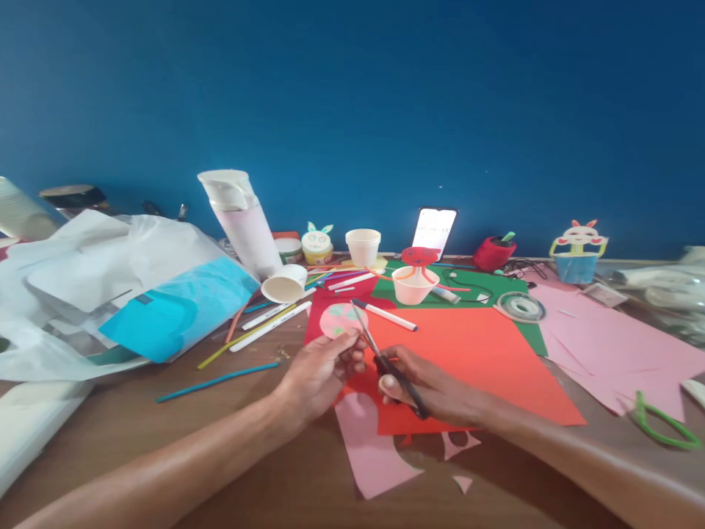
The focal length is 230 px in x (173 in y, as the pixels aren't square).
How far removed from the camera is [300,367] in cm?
23.3

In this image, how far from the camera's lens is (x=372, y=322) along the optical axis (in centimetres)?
37.6

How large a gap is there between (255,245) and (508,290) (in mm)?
483

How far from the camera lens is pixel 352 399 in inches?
11.01

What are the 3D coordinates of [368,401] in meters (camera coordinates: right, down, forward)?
(0.020, 0.220, 0.276)

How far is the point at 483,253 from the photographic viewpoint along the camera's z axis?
476mm

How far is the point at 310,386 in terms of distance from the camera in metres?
0.220

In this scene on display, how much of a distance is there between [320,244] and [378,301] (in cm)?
19.6

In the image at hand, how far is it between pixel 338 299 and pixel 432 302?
6.77 inches

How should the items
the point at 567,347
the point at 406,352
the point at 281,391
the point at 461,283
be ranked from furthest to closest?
the point at 461,283 > the point at 567,347 > the point at 406,352 > the point at 281,391

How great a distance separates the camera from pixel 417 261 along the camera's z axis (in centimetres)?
33.3

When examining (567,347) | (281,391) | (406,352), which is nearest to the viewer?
(281,391)

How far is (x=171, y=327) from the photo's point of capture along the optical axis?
294mm

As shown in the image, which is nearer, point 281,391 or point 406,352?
point 281,391

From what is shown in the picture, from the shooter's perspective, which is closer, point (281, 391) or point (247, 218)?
point (281, 391)

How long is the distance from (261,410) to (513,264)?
22.30 inches

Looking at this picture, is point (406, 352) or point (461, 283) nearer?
point (406, 352)

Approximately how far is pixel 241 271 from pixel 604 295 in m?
0.657

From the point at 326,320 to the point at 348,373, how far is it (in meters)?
0.085

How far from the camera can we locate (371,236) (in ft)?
1.496

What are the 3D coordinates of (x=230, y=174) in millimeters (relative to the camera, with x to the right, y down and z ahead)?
(-160, -159, 319)

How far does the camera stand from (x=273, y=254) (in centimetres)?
44.2

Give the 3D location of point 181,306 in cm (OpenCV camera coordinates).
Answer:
(-20.9, 6.8, 30.2)
